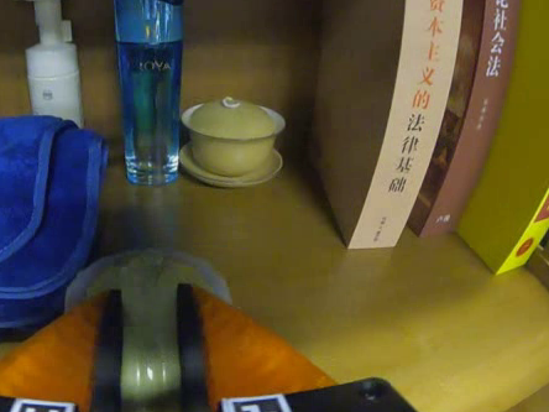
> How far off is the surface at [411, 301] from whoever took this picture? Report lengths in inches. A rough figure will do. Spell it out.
ten inches
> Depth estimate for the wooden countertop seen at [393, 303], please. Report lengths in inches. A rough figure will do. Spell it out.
ten inches
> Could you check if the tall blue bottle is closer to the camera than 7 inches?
no
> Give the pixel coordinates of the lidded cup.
[231, 134]
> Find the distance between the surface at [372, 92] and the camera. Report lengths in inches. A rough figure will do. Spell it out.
ten inches
